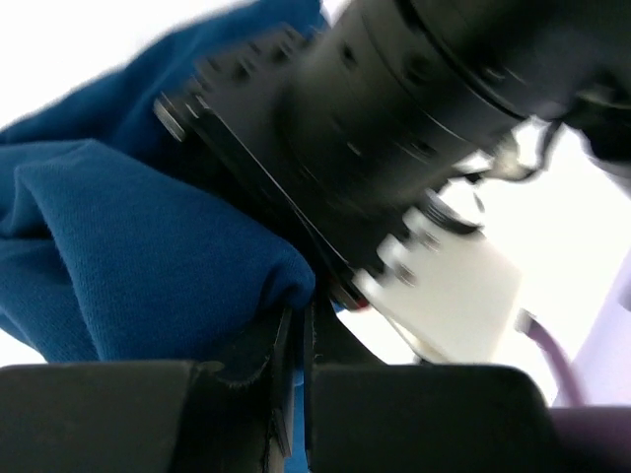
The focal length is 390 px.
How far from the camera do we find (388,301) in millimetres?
124

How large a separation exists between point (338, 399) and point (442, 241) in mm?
121

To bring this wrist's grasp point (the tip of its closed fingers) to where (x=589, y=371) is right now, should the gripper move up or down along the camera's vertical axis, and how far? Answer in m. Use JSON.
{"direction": "down", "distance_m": 0.179}

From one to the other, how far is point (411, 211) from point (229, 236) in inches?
2.70

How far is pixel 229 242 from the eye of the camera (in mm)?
113

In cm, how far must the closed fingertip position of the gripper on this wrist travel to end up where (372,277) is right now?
3.4

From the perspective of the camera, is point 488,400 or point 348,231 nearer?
point 488,400

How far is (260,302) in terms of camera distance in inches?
4.42

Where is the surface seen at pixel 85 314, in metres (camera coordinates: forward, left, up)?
(0.098, 0.059, -0.019)

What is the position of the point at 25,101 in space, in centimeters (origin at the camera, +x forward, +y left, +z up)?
(18.3, 13.9, 6.6)

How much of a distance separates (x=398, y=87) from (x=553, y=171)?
360 millimetres

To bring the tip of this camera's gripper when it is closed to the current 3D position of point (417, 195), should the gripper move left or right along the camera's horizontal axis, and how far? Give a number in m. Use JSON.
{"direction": "right", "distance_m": 0.037}

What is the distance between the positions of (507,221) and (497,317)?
0.278 metres

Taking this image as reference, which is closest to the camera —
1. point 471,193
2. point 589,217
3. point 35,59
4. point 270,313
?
point 270,313

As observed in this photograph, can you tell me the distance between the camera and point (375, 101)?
9.1cm

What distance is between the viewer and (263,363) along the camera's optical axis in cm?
7.5

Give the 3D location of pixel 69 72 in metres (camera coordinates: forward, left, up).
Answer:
(0.185, 0.119, 0.080)

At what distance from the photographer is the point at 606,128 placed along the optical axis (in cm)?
9.1

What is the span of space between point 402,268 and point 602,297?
0.554m

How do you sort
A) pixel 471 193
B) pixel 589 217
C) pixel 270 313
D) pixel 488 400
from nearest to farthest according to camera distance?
pixel 488 400
pixel 270 313
pixel 471 193
pixel 589 217

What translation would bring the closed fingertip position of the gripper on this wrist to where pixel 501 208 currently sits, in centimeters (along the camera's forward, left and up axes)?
(21.7, -17.9, 4.8)

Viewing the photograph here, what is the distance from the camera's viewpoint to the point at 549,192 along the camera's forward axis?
15.19 inches

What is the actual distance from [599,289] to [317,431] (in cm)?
63.7

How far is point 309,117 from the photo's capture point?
107 mm

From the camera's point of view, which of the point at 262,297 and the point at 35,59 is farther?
the point at 35,59

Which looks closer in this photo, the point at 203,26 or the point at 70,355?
the point at 70,355

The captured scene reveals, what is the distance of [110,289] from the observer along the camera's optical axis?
10.0 centimetres
